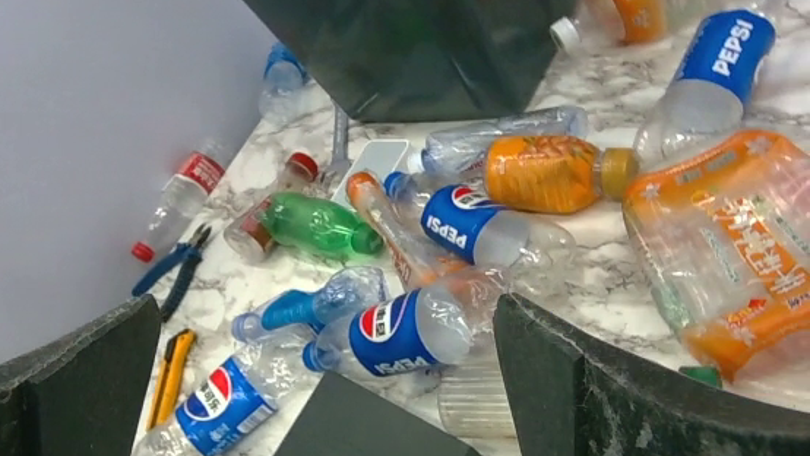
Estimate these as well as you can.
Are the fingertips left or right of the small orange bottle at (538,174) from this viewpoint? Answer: left
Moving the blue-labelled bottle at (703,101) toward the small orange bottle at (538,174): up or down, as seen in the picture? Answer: down
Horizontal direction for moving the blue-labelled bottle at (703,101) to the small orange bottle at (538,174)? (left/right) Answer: left
